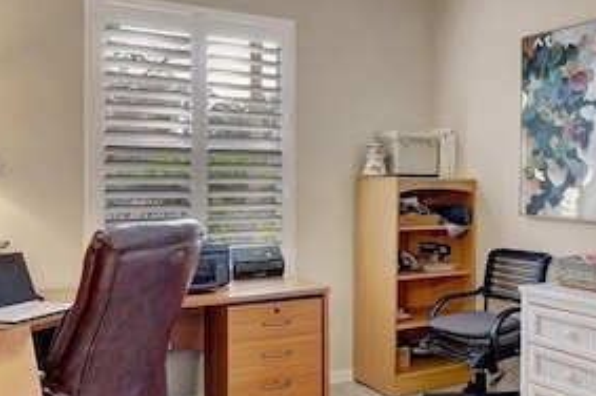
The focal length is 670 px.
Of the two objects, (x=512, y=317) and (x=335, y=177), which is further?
(x=335, y=177)

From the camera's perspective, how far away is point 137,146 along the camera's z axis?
3.78 m

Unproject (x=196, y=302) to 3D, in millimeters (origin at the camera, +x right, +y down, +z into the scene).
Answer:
(-446, 486, 3256)

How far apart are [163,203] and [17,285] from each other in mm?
882

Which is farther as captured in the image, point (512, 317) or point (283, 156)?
point (283, 156)

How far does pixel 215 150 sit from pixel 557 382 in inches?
88.2

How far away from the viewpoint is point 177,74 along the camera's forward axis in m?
3.86

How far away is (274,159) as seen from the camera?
13.5 ft

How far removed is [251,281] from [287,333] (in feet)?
1.53

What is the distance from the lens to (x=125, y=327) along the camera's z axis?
237cm

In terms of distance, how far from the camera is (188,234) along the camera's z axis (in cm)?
250

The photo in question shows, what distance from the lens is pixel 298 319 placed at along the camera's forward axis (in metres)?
3.41

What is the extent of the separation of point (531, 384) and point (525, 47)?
6.15 feet

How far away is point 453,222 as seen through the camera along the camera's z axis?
4196mm

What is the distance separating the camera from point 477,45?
163 inches

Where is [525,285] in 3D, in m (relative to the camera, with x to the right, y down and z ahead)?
(1.21, 0.46, 3.39)

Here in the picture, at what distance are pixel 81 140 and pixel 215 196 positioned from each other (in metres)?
0.76

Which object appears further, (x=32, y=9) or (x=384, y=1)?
(x=384, y=1)

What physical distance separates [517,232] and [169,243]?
7.37 feet

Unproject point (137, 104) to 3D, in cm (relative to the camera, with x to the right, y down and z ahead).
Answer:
(-82, -50, 378)

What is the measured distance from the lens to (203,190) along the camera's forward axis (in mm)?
3932
